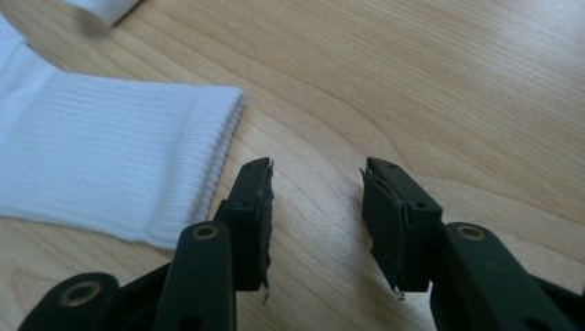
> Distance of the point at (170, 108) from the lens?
5.2 inches
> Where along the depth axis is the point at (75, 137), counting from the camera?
5.3 inches
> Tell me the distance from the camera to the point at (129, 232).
4.7 inches
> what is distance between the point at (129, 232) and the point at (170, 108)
2.2 inches
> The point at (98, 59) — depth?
6.2 inches
